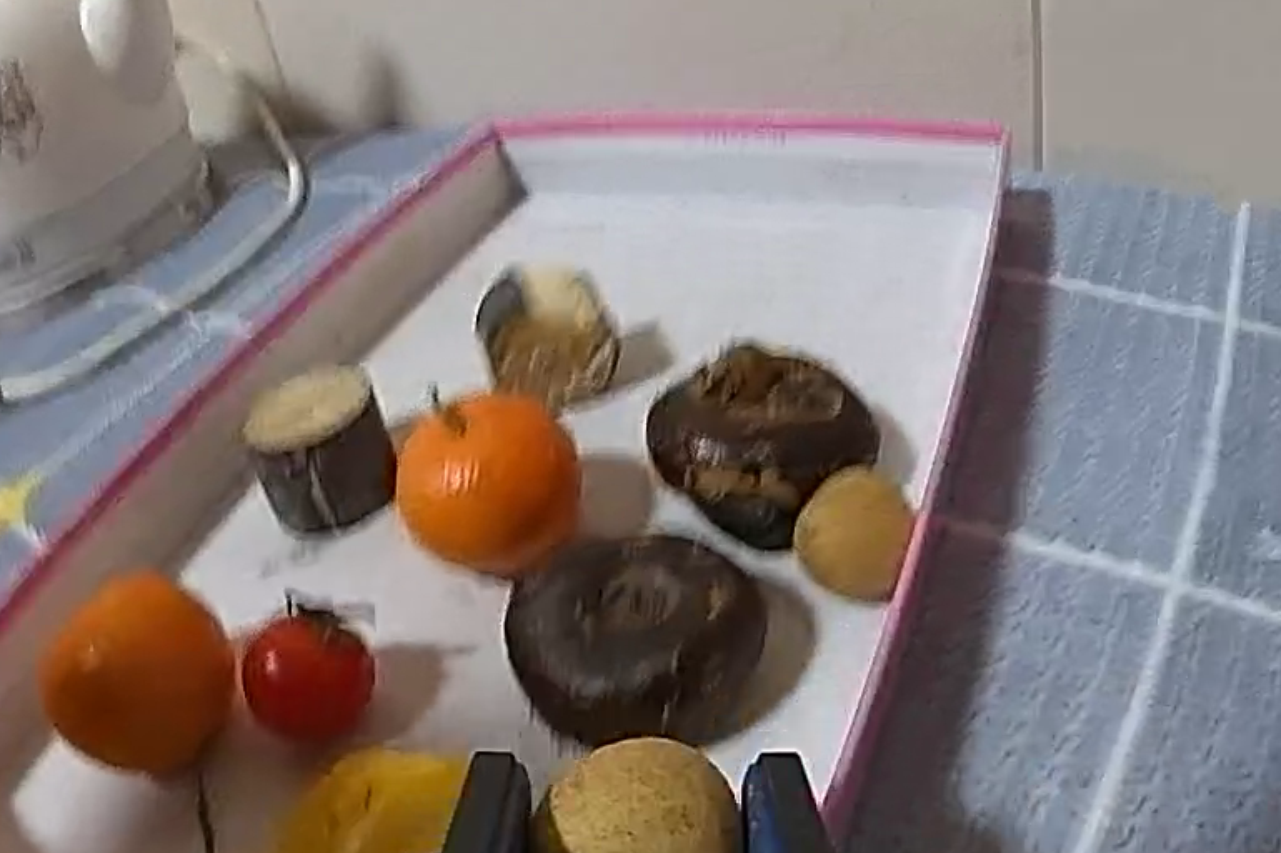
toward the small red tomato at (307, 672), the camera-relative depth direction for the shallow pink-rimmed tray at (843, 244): closer
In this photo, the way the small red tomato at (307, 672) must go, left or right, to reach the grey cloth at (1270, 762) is right.
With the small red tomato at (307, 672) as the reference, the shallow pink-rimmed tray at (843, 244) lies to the right in the picture.
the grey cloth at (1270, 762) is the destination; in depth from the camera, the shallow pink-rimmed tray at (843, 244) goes closer
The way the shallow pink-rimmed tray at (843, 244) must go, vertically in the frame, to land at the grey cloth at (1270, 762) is down.
